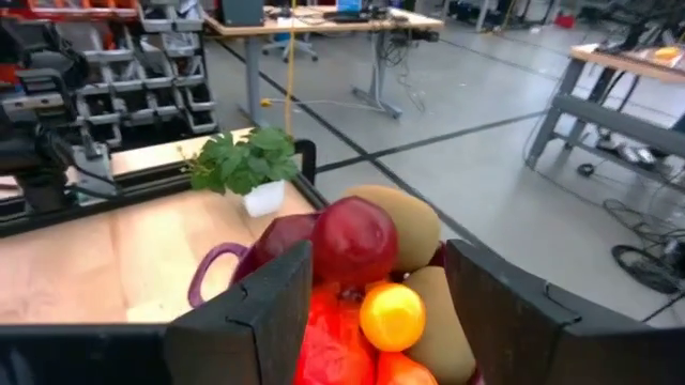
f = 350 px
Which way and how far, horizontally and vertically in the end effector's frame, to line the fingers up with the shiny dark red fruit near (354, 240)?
left by 0.6cm, down by 2.6cm
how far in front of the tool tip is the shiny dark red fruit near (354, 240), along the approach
roughly 5.8cm
